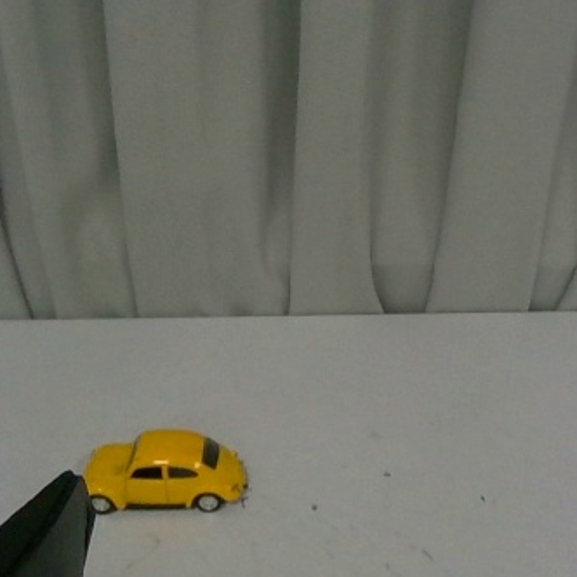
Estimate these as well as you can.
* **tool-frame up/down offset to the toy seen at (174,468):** Down 20.7 cm.
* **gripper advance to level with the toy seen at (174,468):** 23.1 cm.
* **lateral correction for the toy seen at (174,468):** Left.
